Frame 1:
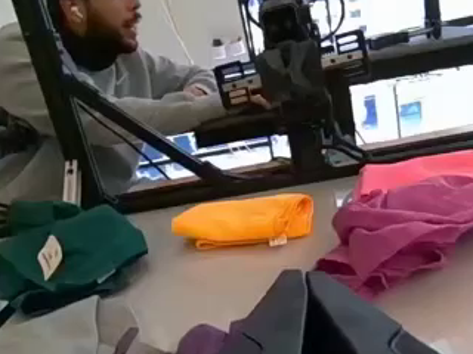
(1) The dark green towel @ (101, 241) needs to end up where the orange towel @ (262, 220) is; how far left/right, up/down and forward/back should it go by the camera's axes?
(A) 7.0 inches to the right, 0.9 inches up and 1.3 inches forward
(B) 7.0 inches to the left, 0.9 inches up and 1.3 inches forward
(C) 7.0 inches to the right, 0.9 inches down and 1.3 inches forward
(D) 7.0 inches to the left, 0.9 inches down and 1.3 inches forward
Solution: (A) 7.0 inches to the right, 0.9 inches up and 1.3 inches forward
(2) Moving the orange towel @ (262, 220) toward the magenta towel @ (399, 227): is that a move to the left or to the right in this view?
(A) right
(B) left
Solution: (A) right
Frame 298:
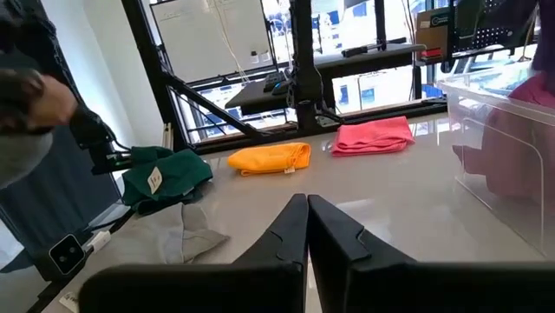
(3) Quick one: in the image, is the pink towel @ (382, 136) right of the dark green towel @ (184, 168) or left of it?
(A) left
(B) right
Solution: (B) right
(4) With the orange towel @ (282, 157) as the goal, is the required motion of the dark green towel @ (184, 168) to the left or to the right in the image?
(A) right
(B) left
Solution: (A) right
